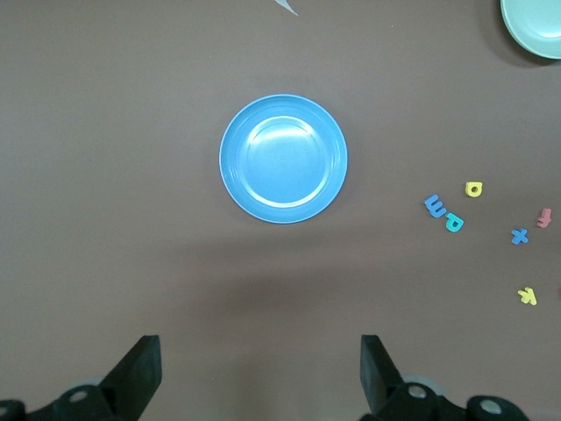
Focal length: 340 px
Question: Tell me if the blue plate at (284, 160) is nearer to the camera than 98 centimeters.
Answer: Yes

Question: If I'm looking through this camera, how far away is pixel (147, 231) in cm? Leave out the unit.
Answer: 56.0

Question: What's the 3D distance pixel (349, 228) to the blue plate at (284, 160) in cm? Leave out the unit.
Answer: 15.7

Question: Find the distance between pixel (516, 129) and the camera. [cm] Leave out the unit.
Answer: 55.2

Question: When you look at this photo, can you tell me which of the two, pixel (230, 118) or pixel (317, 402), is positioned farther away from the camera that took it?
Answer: pixel (317, 402)

